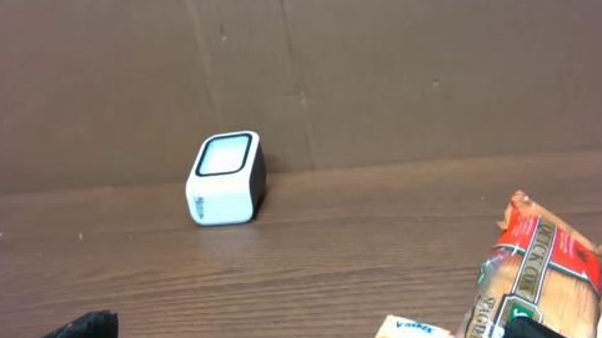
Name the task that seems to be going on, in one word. Scanning
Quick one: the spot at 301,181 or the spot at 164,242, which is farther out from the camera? the spot at 301,181
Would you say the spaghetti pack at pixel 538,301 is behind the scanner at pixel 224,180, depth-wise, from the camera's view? no
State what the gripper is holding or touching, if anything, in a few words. Nothing visible
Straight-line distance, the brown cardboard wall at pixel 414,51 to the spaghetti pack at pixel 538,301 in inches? 14.8 inches
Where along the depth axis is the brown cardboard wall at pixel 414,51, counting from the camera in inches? 21.7 inches
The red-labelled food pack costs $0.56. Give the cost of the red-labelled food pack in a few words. $0.56
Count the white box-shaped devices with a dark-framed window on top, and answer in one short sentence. There is one such device.
